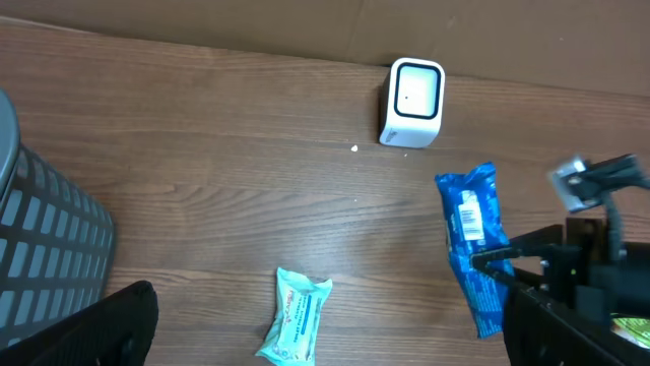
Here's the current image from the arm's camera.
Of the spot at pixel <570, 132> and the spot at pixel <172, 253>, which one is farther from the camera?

The spot at pixel <570, 132>

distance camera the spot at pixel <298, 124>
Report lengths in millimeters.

552 mm

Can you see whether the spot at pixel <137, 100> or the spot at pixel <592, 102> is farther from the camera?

The spot at pixel <592, 102>

